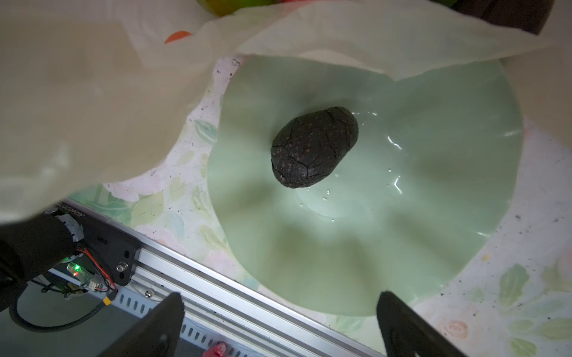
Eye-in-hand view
As seen in this image, should the gripper go down or up to line up with the dark brown avocado?
up
Say right or left: where are the gripper jaws relative to the bowl at (x=371, y=247) in the photo?
left
Is the dark brown avocado right or left of the gripper's fingertips from this viewpoint?
right
Does a forward translation of 50 millimetres leave the gripper's fingertips short of the point level with the bowl at (x=371, y=247)? (yes/no)
yes
Which way does the bowl at (x=371, y=247) have to go in the picture to reach the dark brown avocado? Up or down?
up
